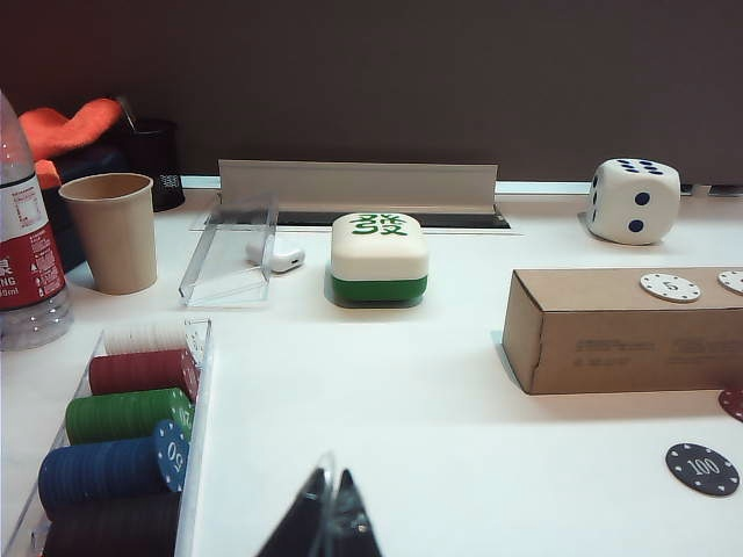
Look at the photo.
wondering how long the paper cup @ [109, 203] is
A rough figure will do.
4 inches

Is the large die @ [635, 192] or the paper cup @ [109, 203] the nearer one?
The paper cup

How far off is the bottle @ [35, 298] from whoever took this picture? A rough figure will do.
15 inches

